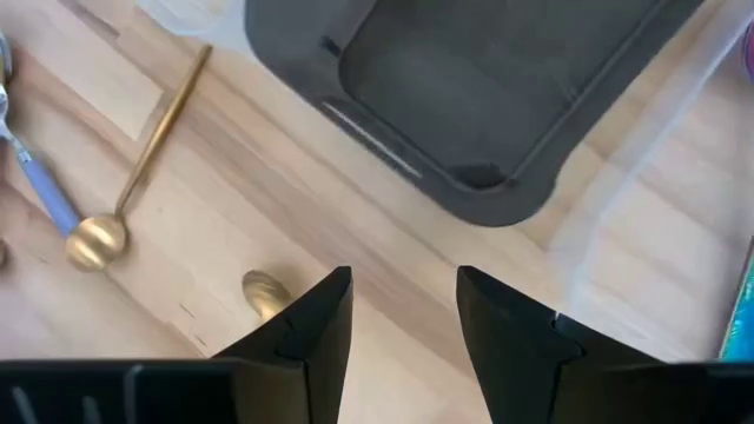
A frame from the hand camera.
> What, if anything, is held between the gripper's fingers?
Nothing is held.
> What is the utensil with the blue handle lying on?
It is lying on a wooden surface.
> Please report the left/right offset of the spot at pixel (745, 289) from the gripper. Use mm. No need to be exact. Answer in JSON. Use signs: + is right.
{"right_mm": 179}
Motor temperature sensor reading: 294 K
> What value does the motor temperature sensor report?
The motor temperature sensor reports 294 K.
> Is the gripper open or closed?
The gripper is open.
